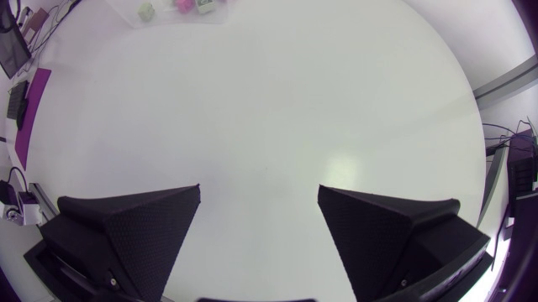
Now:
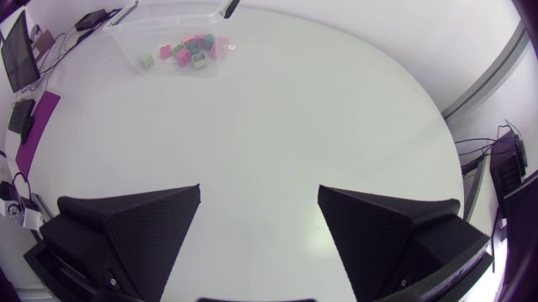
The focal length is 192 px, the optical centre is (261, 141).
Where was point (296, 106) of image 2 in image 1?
[330, 59]
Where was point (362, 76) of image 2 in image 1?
[400, 34]
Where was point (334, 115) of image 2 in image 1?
[374, 75]
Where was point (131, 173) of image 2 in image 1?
[128, 148]
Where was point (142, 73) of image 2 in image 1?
[138, 28]
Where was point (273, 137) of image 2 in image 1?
[303, 97]
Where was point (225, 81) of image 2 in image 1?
[240, 28]
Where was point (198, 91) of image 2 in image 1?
[206, 40]
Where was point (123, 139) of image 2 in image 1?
[118, 108]
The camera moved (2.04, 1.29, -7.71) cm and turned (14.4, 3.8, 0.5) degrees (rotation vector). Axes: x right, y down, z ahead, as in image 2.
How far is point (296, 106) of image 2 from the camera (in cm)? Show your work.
In image 1: (330, 59)
Lens distortion: too large to triangulate
Estimated depth ~ 39.6 cm
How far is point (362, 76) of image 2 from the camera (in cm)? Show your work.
In image 1: (400, 34)
Lens distortion: too large to triangulate
Estimated depth ~ 46.1 cm
